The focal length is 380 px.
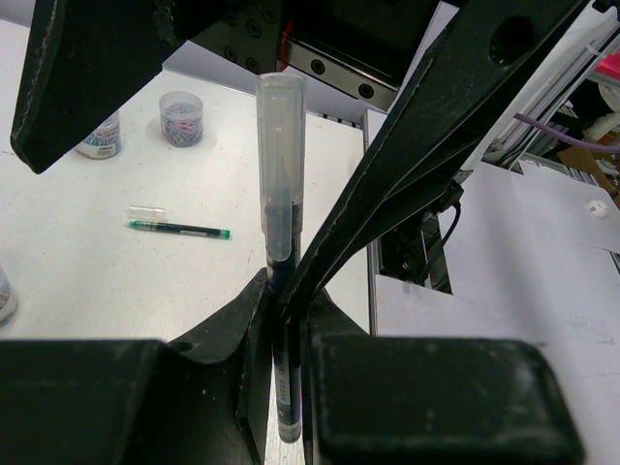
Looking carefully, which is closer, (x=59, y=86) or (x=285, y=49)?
(x=59, y=86)

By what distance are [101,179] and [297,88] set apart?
46.3 cm

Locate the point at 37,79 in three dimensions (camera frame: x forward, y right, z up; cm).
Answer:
(10.0, -7.1, 4.2)

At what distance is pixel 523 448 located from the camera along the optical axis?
2.9 centimetres

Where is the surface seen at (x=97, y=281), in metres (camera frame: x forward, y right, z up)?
(0.392, -0.213, -0.047)

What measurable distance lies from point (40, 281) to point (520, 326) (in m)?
0.596

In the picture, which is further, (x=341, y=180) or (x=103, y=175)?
(x=341, y=180)

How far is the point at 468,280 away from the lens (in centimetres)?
56.0

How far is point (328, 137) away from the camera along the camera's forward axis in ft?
2.200

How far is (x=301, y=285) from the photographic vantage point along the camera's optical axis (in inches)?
4.02

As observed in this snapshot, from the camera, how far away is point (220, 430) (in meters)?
0.064

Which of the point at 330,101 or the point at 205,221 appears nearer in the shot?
the point at 205,221

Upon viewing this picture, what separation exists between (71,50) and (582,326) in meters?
0.702

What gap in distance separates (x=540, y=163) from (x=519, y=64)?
928mm

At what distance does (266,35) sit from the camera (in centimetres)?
13.2

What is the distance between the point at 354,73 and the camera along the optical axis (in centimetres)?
13.5

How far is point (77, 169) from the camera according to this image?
0.471 meters

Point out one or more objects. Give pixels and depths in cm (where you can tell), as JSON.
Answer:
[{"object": "dark pen", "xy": [281, 175], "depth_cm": 9.2}, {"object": "loose clear cap", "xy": [145, 212]}, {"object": "green pen", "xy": [180, 231], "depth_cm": 45.6}, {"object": "table", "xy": [97, 281], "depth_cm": 39.2}]
